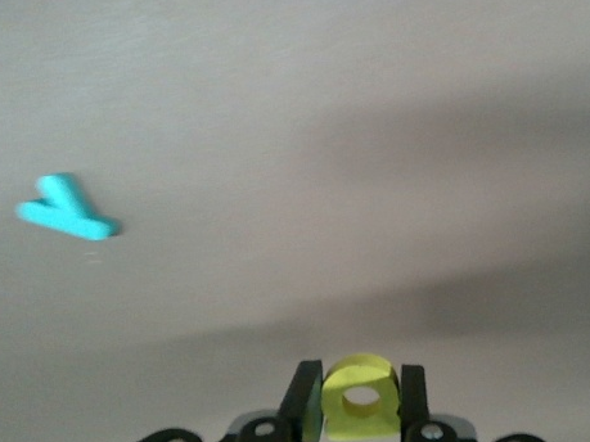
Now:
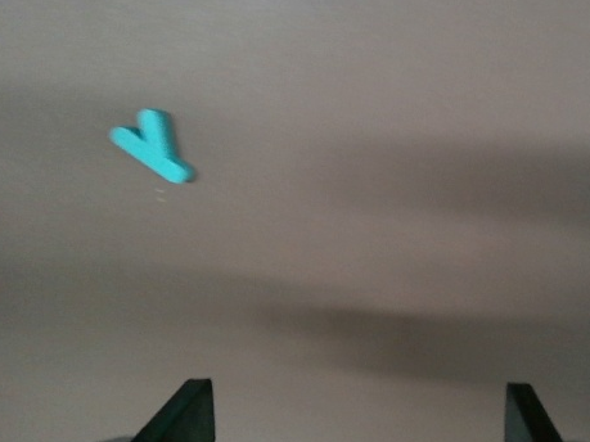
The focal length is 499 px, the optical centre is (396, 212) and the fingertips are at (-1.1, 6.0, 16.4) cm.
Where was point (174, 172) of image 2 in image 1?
[98, 230]
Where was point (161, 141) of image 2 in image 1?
[72, 204]
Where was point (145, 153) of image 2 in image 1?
[61, 220]
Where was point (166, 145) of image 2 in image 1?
[79, 206]
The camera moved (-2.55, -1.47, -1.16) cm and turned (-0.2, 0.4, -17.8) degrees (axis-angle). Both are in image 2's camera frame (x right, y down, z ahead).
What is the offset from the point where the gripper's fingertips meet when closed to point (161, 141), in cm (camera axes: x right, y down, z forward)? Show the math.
Match in image 1: (72, 204)
Lens distortion: small
Without the rotation = (72, 204) rotated by (0.2, -0.4, 17.8) degrees = (85, 103)
Parallax in x = 85 − 161 = -76 px
Pixels from centre = 85 − 396 = -311 px
Depth = (focal length × move right − pixels from centre × move ahead) ÷ parallax = (499 × (-2.55) − (-311) × (-1.16)) ÷ (-76) = (-1272.45 − 360.76) ÷ (-76) = -1633.21 ÷ (-76) = 21.5 cm
Right of the camera = (x − centre x) × depth ÷ focal length = (161 − 396) × 21.5 ÷ 499 = -10.1 cm
Down from the camera = (y − centre y) × depth ÷ focal length = (141 − 212) × 21.5 ÷ 499 = -3.1 cm
From the fingertips = (right, down, depth) − fingertips = (-10.1, -3.1, 21.5) − (-1.1, 6.0, 16.4) = (-9.0, -9.1, 5.1) cm
Between the fingers? no
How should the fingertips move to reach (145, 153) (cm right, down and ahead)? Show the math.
Match in image 1: (61, 220)
Lens distortion: small
Without the rotation = (61, 220) rotated by (0.2, -0.4, 17.8) degrees = (70, 114)
Parallax in x = 70 − 145 = -75 px
Pixels from centre = 70 − 396 = -326 px
Depth = (focal length × move right − pixels from centre × move ahead) ÷ parallax = (499 × (-2.55) − (-326) × (-1.16)) ÷ (-75) = (-1272.45 − 378.16) ÷ (-75) = -1650.61 ÷ (-75) = 22.0 cm
Right of the camera = (x − centre x) × depth ÷ focal length = (145 − 396) × 22.0 ÷ 499 = -11.1 cm
Down from the camera = (y − centre y) × depth ÷ focal length = (153 − 212) × 22.0 ÷ 499 = -2.6 cm
From the fingertips = (right, down, depth) − fingertips = (-11.1, -2.6, 22.0) − (-1.1, 6.0, 16.4) = (-10.0, -8.6, 5.6) cm
Between the fingers? no
